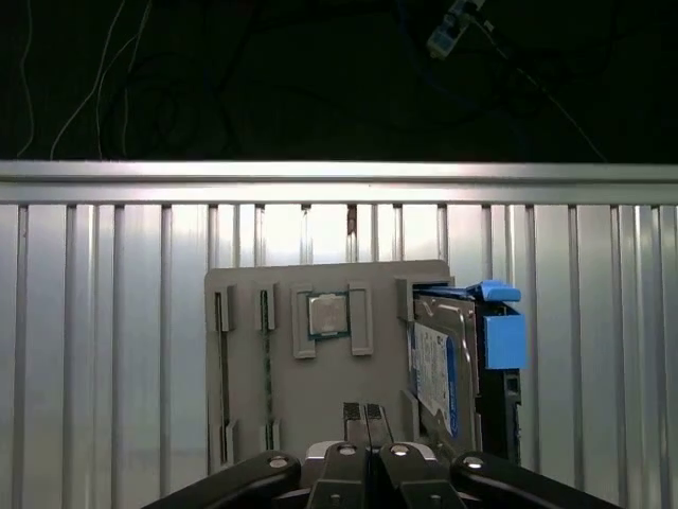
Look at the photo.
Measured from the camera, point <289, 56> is 45.4 inches away.
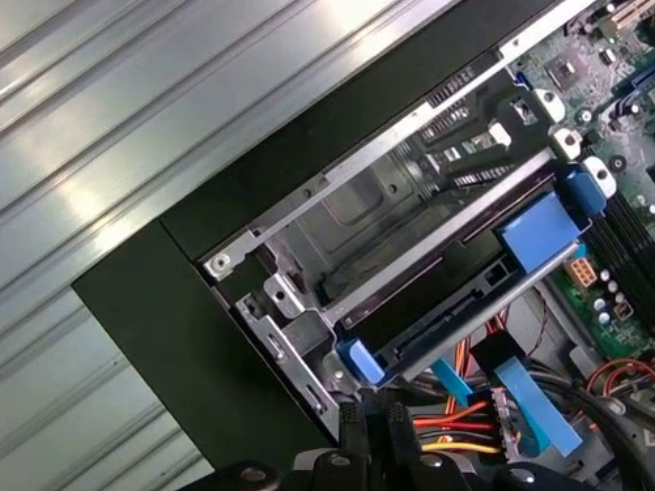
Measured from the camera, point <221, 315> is 6.7 inches away.
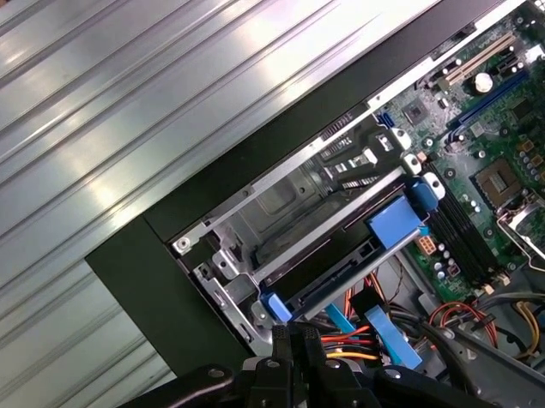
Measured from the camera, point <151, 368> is 13.2 inches away.
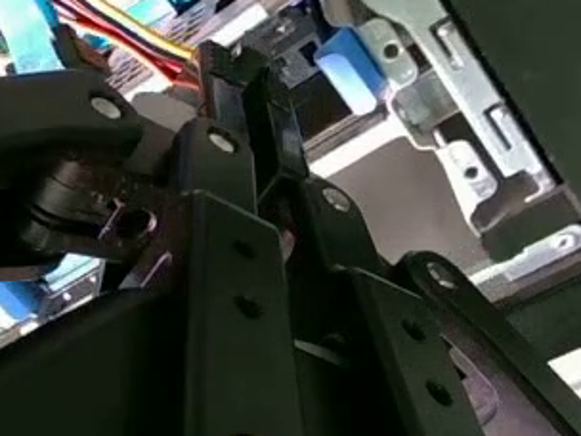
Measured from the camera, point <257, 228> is 3.9 inches away.
